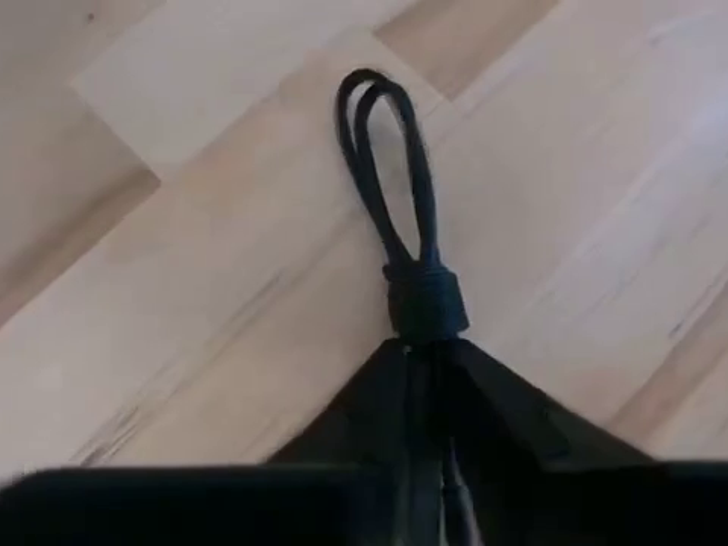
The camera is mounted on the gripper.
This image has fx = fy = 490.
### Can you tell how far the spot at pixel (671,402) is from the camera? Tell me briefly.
Depth: 11.3 cm.

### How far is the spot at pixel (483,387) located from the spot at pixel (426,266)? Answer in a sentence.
It's about 4.3 cm.

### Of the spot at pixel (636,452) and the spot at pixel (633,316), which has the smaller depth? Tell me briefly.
The spot at pixel (636,452), I think.

